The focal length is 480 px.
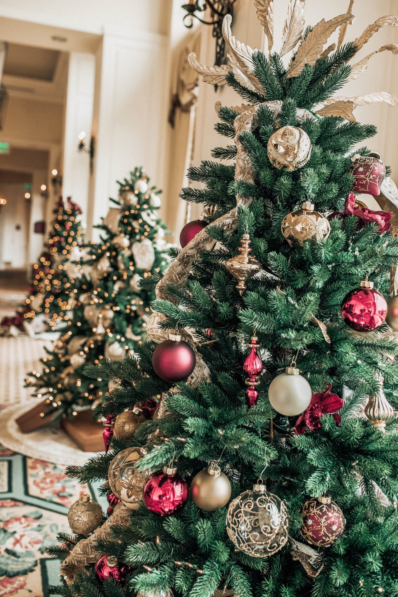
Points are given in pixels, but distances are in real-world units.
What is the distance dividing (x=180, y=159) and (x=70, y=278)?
1.45 metres

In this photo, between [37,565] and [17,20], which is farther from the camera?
[17,20]

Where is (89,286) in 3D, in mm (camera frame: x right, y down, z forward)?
(-663, -73, 2920)

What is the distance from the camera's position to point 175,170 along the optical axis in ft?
14.6

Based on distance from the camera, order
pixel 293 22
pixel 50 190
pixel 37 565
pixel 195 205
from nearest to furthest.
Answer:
pixel 293 22, pixel 37 565, pixel 195 205, pixel 50 190

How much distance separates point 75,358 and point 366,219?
2.10 meters

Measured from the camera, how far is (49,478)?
7.70 ft

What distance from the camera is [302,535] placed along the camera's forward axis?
0.81m

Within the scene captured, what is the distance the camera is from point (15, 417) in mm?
3057

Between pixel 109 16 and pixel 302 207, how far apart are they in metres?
4.03

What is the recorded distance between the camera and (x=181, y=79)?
4172 mm

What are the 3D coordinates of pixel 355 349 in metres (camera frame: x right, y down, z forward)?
(0.27, 0.09, 0.83)

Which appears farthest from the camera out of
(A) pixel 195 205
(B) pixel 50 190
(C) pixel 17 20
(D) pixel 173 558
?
(B) pixel 50 190

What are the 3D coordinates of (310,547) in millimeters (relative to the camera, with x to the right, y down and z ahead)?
(207, 462, 894)

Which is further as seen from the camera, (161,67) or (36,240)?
(36,240)

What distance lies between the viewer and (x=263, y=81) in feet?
3.12

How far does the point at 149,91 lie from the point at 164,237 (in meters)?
2.01

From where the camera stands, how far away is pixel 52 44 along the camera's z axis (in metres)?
4.44

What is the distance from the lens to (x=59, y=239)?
5.16 metres

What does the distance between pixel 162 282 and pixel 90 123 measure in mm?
5464

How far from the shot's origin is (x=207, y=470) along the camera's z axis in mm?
807

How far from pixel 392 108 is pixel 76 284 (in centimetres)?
200

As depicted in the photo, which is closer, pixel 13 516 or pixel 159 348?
pixel 159 348
